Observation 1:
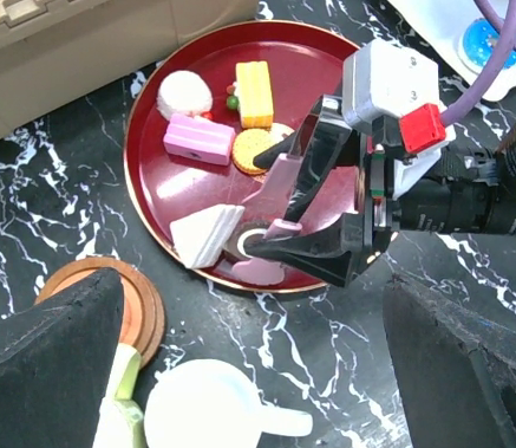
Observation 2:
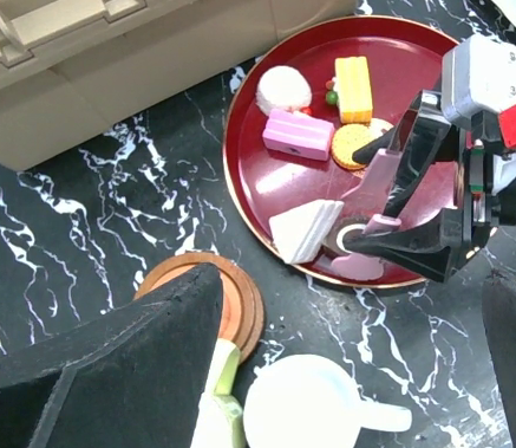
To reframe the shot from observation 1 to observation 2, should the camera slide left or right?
Left.
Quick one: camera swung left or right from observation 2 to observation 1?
Right.
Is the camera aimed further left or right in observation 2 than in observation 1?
Left.
